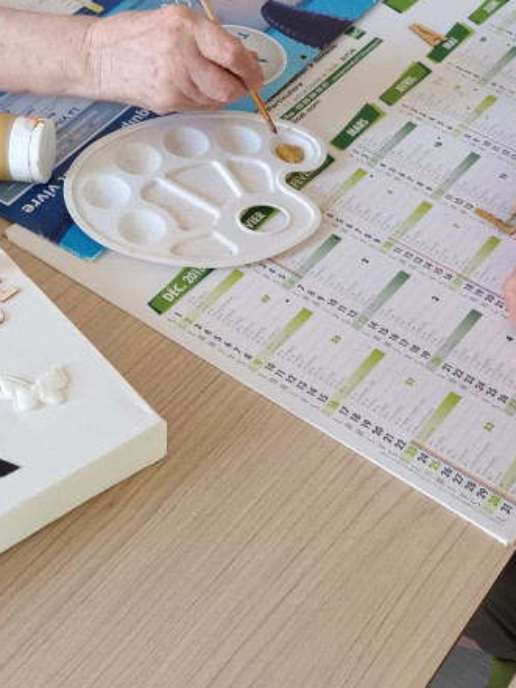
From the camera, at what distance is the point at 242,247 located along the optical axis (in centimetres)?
92

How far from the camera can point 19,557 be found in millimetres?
724

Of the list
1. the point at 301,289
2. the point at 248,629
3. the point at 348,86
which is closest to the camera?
the point at 248,629

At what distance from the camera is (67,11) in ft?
3.65

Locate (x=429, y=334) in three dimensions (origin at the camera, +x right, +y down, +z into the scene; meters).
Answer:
(0.13, -0.01, 0.90)

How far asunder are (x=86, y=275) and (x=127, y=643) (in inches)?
12.3

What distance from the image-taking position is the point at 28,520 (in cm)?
72

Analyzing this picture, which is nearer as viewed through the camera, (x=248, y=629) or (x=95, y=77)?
(x=248, y=629)

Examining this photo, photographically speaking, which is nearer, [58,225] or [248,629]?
[248,629]

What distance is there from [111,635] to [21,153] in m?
0.42

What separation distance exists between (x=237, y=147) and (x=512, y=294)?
27 centimetres

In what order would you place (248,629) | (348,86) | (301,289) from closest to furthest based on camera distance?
1. (248,629)
2. (301,289)
3. (348,86)

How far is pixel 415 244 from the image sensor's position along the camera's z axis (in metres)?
0.97

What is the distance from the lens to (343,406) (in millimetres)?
840

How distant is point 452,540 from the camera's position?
2.56 feet

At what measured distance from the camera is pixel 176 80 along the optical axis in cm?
98

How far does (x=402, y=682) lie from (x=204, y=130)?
1.72 feet

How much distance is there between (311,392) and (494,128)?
38cm

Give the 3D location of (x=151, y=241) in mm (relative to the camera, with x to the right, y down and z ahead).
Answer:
(-85, -83, 921)

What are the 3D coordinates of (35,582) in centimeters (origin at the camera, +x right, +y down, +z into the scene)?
(-14, 15, 71)

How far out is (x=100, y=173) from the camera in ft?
3.16

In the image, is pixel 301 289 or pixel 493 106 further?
pixel 493 106

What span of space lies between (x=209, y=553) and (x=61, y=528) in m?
0.10
